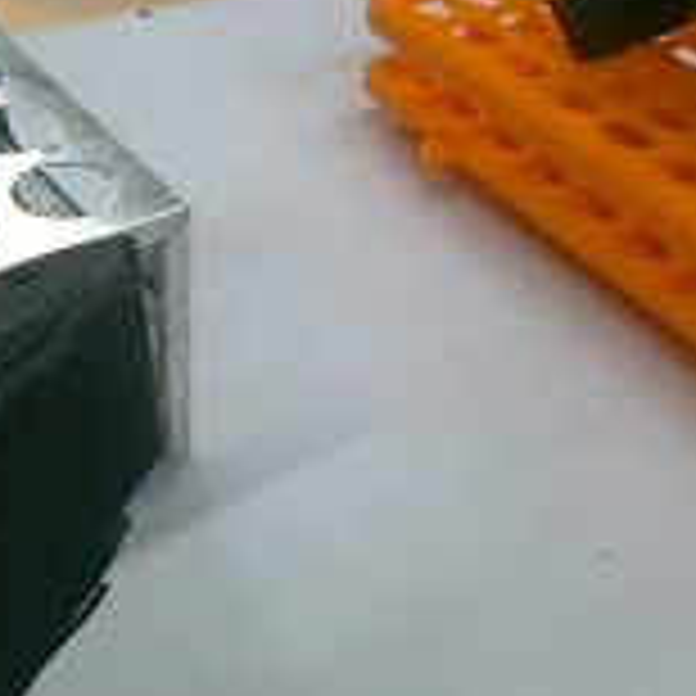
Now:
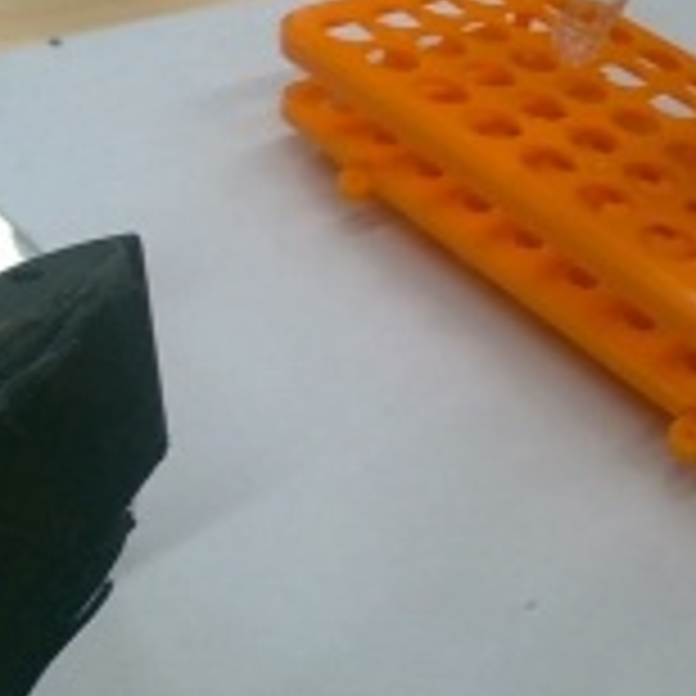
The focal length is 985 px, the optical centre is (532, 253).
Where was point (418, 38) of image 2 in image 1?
[499, 16]
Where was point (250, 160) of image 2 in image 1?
[334, 129]
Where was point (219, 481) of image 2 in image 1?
[311, 425]
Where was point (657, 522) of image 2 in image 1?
out of view
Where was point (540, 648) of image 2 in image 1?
[617, 594]
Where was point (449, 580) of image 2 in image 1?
[530, 527]
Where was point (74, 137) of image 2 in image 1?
[166, 103]
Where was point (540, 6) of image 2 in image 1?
out of view
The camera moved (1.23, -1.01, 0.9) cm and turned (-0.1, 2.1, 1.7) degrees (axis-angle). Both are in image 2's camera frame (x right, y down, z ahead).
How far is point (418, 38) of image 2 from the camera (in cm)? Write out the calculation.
In image 1: (499, 16)
Lens distortion: small
Without the rotation = (499, 16) rotated by (0.1, -2.1, -1.7) degrees = (456, 15)
Shift in x = 456 − 418 = 38 px
Pixels from centre = 456 − 532 = -76 px
Depth = (focal length × move right − pixels from centre × move ahead) / shift = (985 × 1.23 − (-76) × 0.9) / 38 = (1211.55 − (-68.4)) / 38 = 1279.95 / 38 = 33.7 cm
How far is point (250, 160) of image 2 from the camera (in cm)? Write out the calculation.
In image 1: (334, 129)
Lens distortion: small
Without the rotation = (334, 129) rotated by (0.1, -2.1, -1.7) degrees = (292, 133)
Shift in x = 292 − 250 = 42 px
Pixels from centre = 292 − 532 = -240 px
Depth = (focal length × move right − pixels from centre × move ahead) / shift = (985 × 1.23 − (-240) × 0.9) / 42 = (1211.55 − (-216)) / 42 = 1427.55 / 42 = 34.0 cm
